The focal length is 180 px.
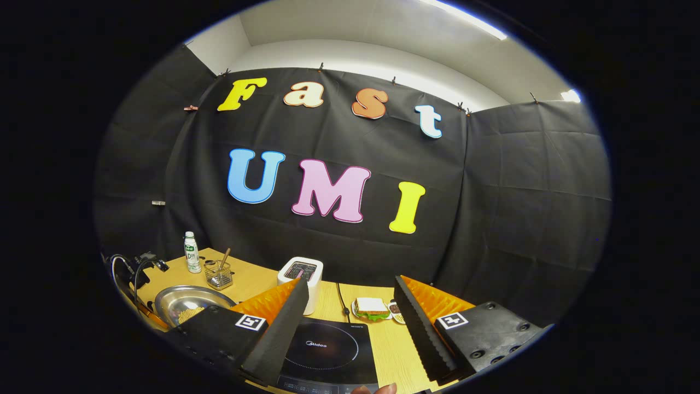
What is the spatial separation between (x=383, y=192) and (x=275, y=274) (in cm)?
73.6

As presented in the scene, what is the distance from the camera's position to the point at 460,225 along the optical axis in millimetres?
956

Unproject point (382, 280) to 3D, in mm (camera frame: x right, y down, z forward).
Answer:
(190, 524, 926)

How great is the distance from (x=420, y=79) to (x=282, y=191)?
5.402 feet

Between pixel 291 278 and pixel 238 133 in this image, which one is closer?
pixel 291 278

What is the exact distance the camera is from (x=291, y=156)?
0.910 metres

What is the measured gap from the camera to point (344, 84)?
0.970m

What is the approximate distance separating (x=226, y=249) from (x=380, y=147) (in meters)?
1.133

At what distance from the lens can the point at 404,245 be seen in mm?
947

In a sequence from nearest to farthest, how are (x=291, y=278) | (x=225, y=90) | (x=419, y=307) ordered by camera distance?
(x=419, y=307) → (x=291, y=278) → (x=225, y=90)

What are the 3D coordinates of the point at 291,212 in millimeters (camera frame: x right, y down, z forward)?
(-304, 69, 895)

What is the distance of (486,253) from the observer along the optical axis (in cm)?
73.6

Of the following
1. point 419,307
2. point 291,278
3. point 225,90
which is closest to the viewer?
point 419,307

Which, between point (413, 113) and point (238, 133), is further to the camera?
point (413, 113)

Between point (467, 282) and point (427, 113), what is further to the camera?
point (427, 113)

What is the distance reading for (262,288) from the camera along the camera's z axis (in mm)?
575

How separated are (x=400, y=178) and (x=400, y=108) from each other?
0.568 m

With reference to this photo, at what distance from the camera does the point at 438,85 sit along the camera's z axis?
122.5 centimetres

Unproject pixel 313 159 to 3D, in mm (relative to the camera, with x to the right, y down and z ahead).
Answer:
(-198, -254, 923)

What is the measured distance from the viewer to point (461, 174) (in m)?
1.033

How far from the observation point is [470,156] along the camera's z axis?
1019mm

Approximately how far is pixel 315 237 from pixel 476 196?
3.300 feet

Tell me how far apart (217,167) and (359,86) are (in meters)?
1.089
